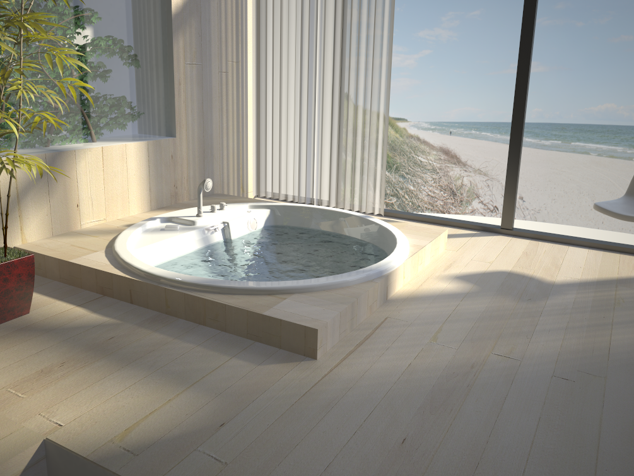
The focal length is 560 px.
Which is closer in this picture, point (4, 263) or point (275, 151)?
point (4, 263)

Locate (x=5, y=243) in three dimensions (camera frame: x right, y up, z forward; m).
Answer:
(-1.28, -0.02, 2.31)

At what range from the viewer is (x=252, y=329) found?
2240 millimetres

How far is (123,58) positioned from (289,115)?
4.46 feet

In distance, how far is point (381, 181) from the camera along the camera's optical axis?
411 centimetres

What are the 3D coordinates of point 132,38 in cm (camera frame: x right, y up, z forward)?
(-114, 124, 341)

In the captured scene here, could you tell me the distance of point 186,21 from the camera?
3.71 meters

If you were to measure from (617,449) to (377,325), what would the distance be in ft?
3.29

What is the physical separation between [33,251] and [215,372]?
4.67 ft

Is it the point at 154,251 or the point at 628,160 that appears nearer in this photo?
the point at 154,251

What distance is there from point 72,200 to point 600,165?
486 inches

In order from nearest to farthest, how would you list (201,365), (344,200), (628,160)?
(201,365), (344,200), (628,160)

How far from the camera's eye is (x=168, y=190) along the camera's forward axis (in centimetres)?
384

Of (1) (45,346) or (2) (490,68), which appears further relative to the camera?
(2) (490,68)

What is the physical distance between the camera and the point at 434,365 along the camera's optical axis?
2.10 m

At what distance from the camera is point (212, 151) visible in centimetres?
417

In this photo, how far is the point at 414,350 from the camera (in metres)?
2.20

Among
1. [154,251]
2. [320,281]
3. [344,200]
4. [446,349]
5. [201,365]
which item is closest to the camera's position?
[201,365]

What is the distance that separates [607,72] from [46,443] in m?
13.4

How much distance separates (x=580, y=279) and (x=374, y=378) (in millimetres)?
1608

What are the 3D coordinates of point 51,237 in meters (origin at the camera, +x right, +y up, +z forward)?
(-1.46, 0.00, 3.09)

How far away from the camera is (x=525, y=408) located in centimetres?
185

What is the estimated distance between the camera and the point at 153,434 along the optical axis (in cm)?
168
